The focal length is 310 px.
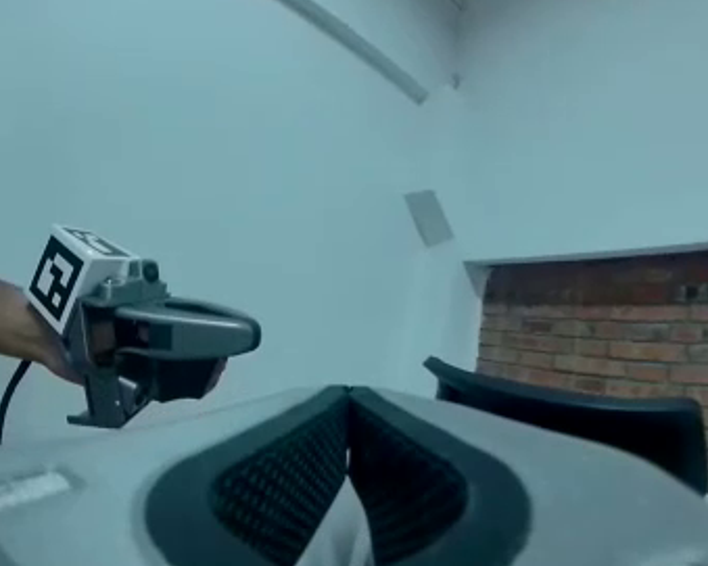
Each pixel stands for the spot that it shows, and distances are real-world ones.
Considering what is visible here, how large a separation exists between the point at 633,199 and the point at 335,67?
44.52 inches

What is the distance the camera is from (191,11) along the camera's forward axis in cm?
67.0

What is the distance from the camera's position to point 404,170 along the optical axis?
1.231m

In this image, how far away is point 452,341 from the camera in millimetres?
1196

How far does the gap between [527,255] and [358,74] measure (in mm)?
947

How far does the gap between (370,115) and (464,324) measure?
2.975 ft

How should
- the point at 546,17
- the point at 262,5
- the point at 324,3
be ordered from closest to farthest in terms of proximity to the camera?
1. the point at 262,5
2. the point at 324,3
3. the point at 546,17

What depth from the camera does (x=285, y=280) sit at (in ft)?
3.075

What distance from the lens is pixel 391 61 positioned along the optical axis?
1.099 meters

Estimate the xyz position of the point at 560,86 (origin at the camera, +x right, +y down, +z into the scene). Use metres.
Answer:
(0.838, -0.749, 0.966)

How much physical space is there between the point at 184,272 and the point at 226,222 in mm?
176

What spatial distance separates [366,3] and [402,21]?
0.717 ft

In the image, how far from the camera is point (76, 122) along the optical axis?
551 mm

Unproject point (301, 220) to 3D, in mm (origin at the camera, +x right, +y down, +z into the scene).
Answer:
(-164, -194, 961)

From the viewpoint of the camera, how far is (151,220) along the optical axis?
69.7 cm

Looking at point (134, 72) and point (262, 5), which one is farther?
point (262, 5)

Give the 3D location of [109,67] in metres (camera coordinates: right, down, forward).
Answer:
(-0.648, -0.534, 0.573)

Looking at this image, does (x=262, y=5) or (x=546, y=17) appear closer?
(x=262, y=5)

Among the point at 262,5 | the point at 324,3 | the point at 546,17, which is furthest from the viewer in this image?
the point at 546,17

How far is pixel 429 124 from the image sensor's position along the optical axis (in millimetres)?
1316

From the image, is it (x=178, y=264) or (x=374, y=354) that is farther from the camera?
(x=374, y=354)

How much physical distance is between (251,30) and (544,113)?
1.140 meters

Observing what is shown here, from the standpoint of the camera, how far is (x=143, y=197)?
2.223ft
